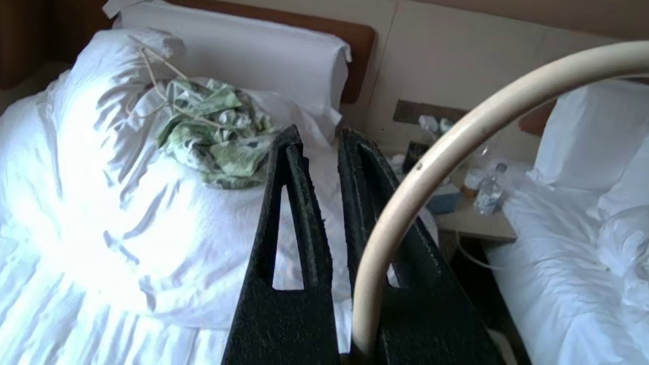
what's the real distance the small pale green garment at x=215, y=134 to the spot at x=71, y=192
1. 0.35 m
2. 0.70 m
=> 1
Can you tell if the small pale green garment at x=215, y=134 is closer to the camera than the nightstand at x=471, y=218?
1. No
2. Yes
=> 2
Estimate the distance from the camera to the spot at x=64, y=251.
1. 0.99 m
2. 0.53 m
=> 1
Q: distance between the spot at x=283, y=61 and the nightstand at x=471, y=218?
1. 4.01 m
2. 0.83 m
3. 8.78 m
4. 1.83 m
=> 2
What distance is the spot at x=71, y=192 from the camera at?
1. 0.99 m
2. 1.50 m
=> 1
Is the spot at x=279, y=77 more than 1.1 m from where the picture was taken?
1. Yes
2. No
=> 1
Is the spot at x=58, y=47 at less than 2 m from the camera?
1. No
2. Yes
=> 2
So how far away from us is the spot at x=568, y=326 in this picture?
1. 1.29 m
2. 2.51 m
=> 1
